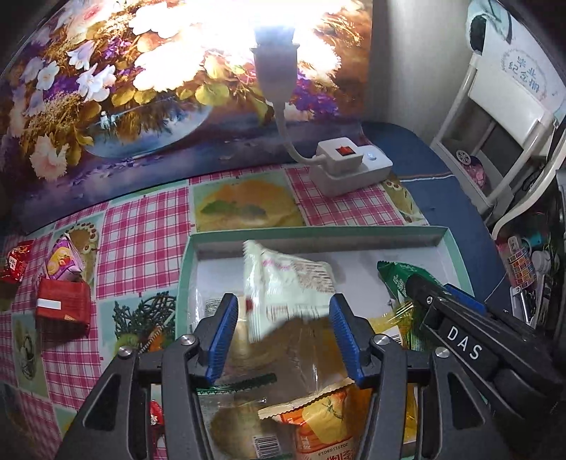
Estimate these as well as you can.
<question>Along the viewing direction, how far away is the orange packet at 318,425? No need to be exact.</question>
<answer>Roughly 10 cm</answer>
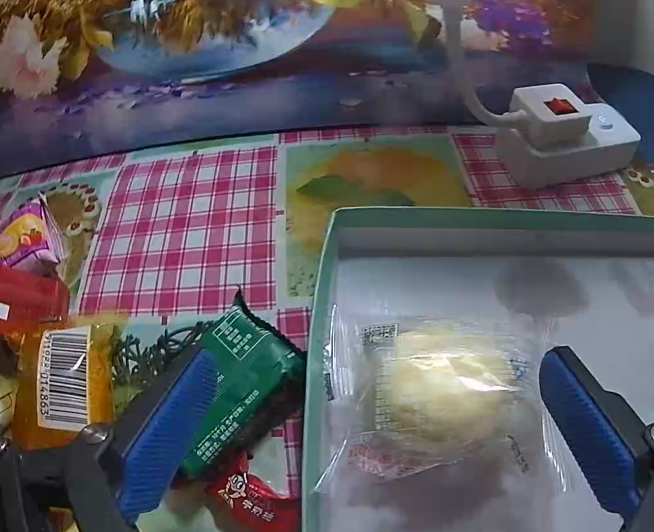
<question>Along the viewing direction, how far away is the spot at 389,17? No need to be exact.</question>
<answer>Roughly 22 cm</answer>
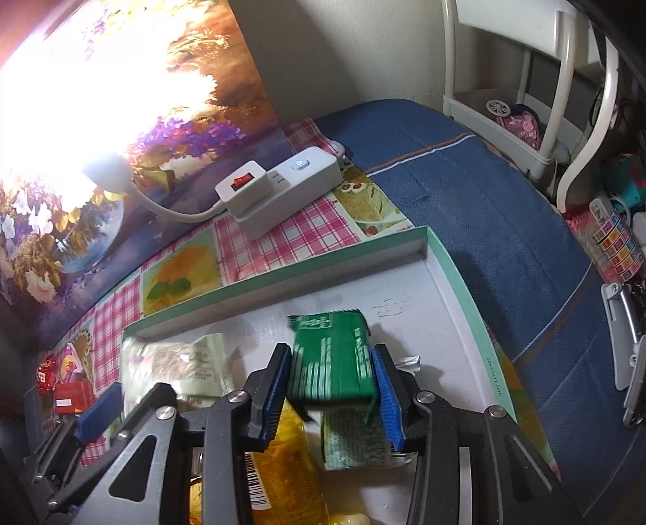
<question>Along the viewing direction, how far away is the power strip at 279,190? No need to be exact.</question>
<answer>Roughly 21 cm</answer>
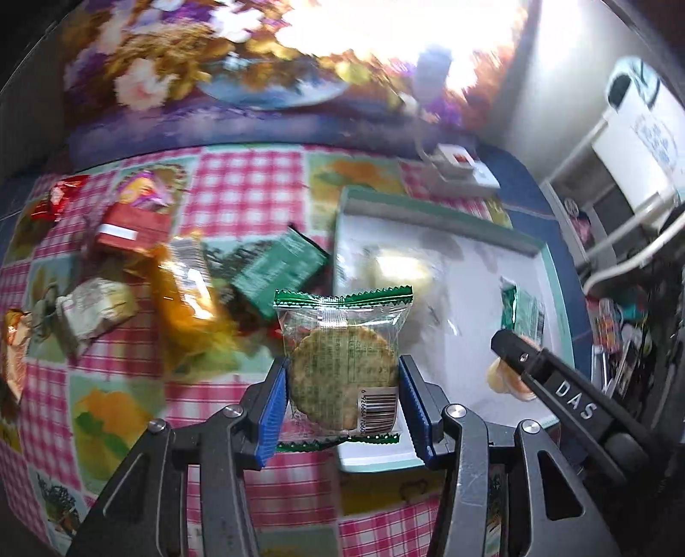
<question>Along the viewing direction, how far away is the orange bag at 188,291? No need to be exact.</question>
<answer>Roughly 15 cm</answer>
